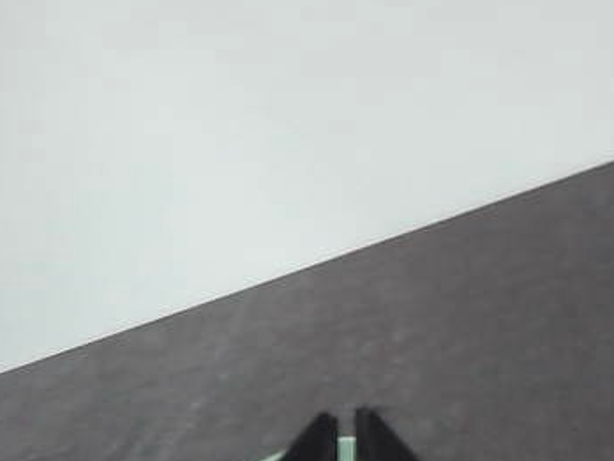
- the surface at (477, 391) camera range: 47.8 centimetres
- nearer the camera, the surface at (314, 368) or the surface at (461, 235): the surface at (314, 368)
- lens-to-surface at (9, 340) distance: 87.2 centimetres
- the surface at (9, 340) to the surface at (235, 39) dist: 41.3 centimetres
